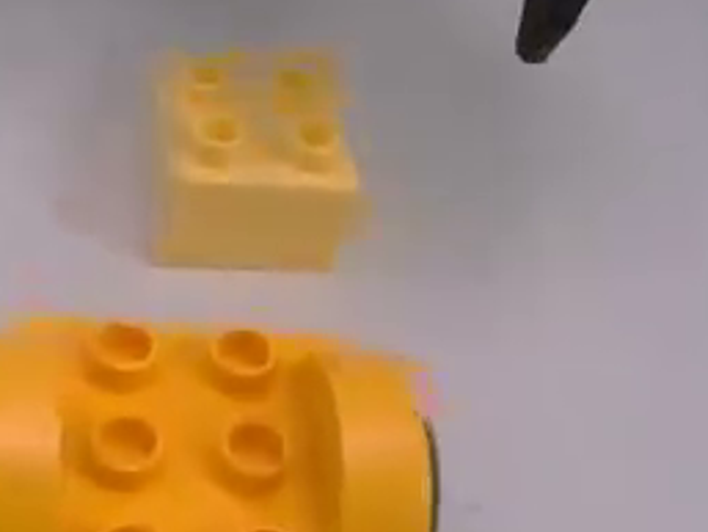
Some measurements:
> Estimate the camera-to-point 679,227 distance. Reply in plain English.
23.3 cm or so.
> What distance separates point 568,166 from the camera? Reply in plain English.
It's 24.0 cm away.
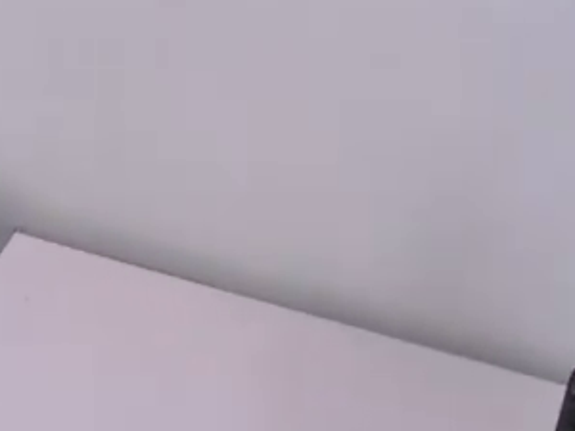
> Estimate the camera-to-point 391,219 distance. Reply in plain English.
50.9 cm or so.
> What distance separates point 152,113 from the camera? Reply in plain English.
It's 48.4 cm away.
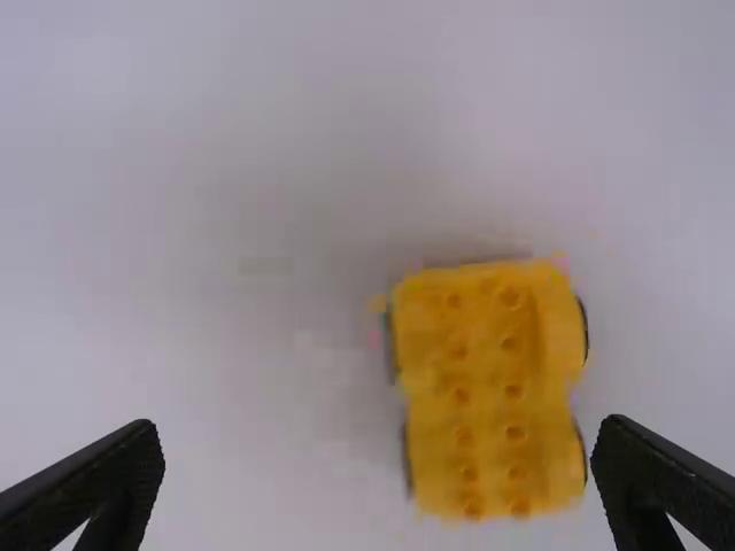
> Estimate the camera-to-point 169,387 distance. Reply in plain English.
17.3 cm or so.
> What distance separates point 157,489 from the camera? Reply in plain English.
It's 9.4 cm away.
